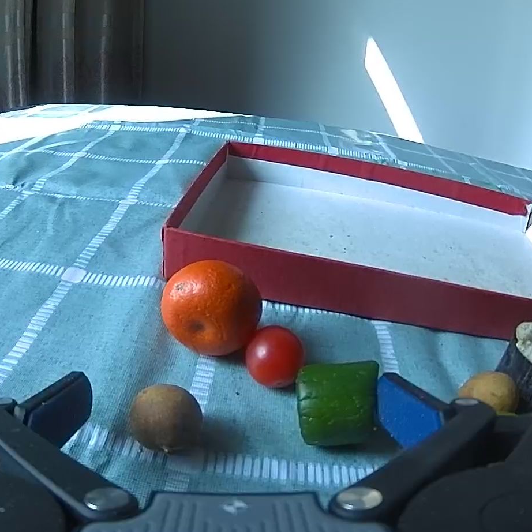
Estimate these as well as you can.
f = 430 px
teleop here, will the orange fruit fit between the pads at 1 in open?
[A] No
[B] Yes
A
